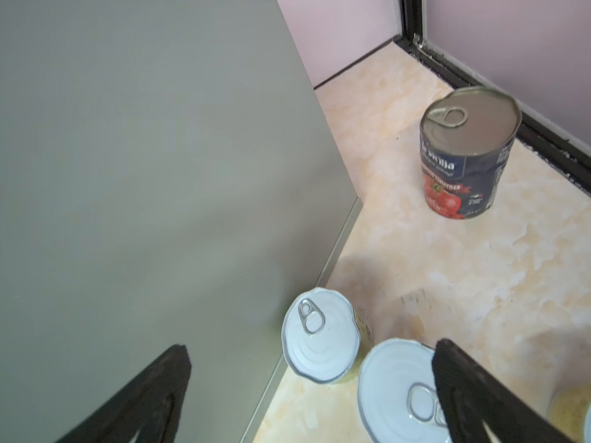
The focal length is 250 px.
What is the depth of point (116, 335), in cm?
13.1
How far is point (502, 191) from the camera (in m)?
0.282
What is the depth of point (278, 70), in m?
0.175
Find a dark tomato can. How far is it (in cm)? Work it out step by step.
Location: (472, 121)
Edge pixels: (420, 135), (505, 165)
Apparent span = sqrt((505 - 420)^2 + (165 - 135)^2) = 90 px
Physical span ≈ 7.5 cm
Depth = focal length * physical span / apparent span = 250 * 7.5 / 90 = 20.8 cm
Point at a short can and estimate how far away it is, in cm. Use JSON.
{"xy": [326, 332], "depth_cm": 22.7}
